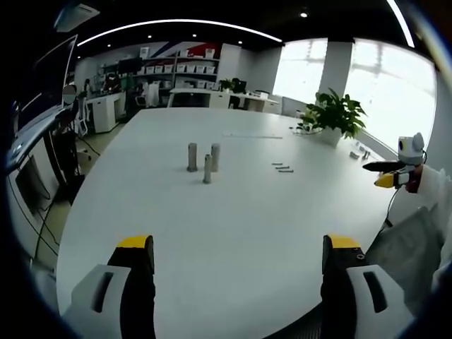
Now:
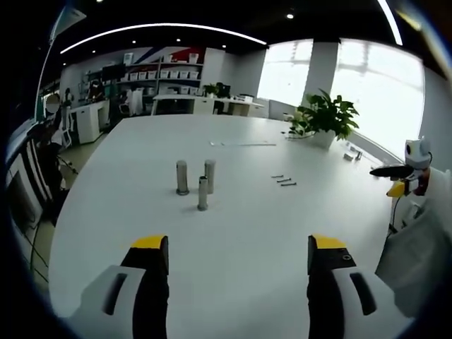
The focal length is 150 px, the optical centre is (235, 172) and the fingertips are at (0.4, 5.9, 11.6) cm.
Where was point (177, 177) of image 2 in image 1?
[188, 157]
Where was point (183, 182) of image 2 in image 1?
[193, 161]
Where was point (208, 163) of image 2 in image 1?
[215, 146]
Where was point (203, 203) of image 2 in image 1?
[208, 178]
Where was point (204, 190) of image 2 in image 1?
[209, 167]
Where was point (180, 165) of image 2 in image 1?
[191, 147]
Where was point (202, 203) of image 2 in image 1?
[207, 177]
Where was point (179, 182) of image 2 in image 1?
[190, 161]
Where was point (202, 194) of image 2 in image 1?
[207, 170]
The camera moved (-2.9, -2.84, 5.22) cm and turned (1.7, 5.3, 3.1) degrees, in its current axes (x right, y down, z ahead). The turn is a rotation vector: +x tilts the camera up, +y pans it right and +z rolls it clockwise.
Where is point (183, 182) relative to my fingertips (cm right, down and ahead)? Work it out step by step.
Same point in image 1: (193, 161)
Lens distortion: too large to triangulate
Estimated depth: about 26.8 cm
Right of the camera: about -9.8 cm
Down from the camera: about 1.9 cm
From the fingertips = (right, down, depth) - fingertips = (-9.8, 1.9, 26.8) - (0.4, 5.9, 11.6) = (-10.2, -4.0, 15.2) cm
Would closing now pinch that exact spot? no
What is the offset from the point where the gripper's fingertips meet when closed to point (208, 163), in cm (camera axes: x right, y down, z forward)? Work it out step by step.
Same point in image 1: (215, 146)
Lens distortion: too large to triangulate
Estimated depth: about 26.6 cm
Right of the camera = (x - centre x) * depth / focal length = (208 - 235) * 26.6 / 150 = -4.8 cm
Down from the camera = (y - centre y) * depth / focal length = (163 - 172) * 26.6 / 150 = -1.6 cm
From the fingertips = (right, down, depth) - fingertips = (-4.8, -1.6, 26.6) - (0.4, 5.9, 11.6) = (-5.2, -7.5, 15.0) cm
Would closing now pinch that exact spot? no
